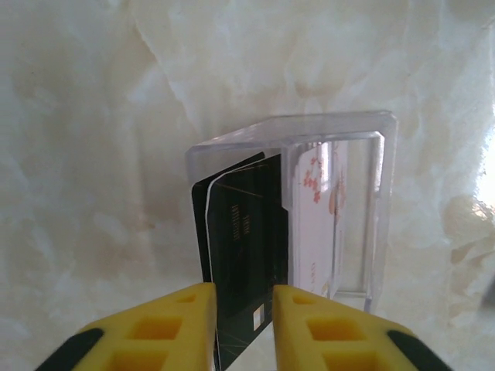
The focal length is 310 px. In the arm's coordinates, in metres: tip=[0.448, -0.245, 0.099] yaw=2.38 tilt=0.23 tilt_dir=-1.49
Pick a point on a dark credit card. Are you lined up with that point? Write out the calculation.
Dark credit card: at (247, 232)
Where the gripper would land: (254, 262)
Offset right in the picture ≈ -0.003 m
Offset up in the picture ≈ 0.011 m
Picture right, in the arm's axes = (cos(yaw), sin(yaw)) = (cos(2.38), sin(2.38)) = (-0.724, 0.690)
Picture up, in the arm's axes = (-sin(yaw), cos(yaw)) = (-0.690, -0.724)
Move = offset right * picture right + offset up * picture up = -0.003 * (-0.724, 0.690) + 0.011 * (-0.690, -0.724) = (-0.005, -0.010) m
New position = tip + move = (0.448, -0.245) + (-0.005, -0.010) = (0.443, -0.255) m
Length of the move = sqrt((-0.005)^2 + (-0.010)^2) = 0.011 m
Lined up (within 0.02 m)? 0.011 < 0.02, so yes
